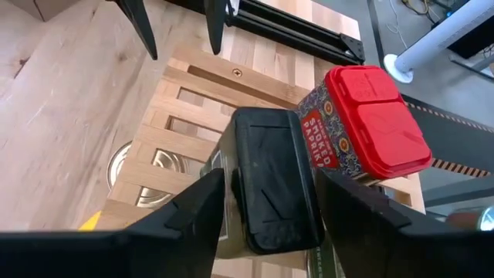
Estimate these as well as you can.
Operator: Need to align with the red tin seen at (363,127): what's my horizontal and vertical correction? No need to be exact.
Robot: The move is 2 inches right and 1 inch up.
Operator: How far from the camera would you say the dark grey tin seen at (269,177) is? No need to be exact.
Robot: Roughly 4 inches from the viewpoint.
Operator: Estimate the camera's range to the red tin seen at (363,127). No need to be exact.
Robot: Maybe 5 inches.
